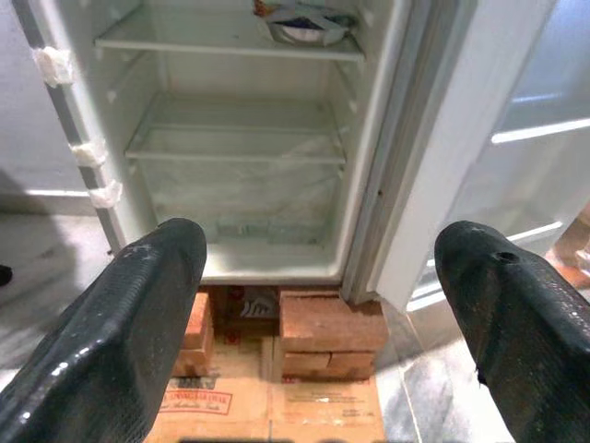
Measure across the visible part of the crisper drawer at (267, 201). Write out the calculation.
Actual size: about 34.6 cm
Edge pixels: (152, 200), (333, 203)
Size in the image = sqrt((333 - 152)^2 + (203 - 200)^2) = 181 px
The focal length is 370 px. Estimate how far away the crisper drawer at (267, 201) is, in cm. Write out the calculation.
Depth = focal length * actual size / size in the image = 370 * 34.6 / 181 = 70.7 cm
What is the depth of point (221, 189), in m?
0.694
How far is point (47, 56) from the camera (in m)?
0.430
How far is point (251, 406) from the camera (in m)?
0.771
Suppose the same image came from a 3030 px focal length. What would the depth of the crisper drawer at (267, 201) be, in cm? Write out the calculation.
Depth = focal length * actual size / size in the image = 3030 * 34.6 / 181 = 579.2 cm
